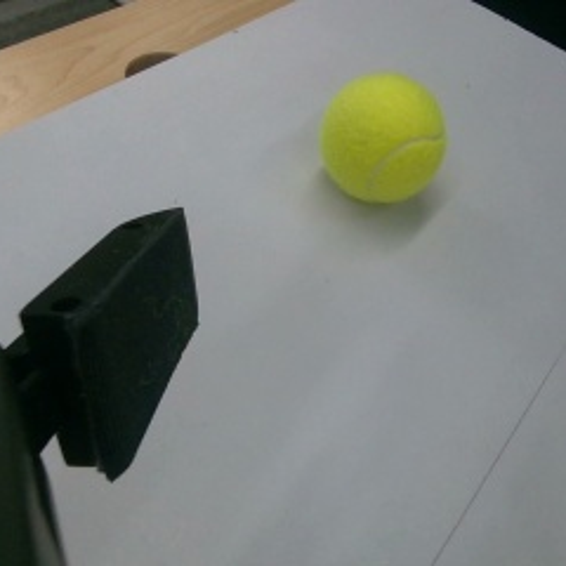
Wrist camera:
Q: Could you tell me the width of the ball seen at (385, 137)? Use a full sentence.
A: The breadth of the ball seen at (385, 137) is about 64mm.
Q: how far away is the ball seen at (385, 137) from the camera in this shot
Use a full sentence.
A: The ball seen at (385, 137) appears at a camera distance of 243mm.
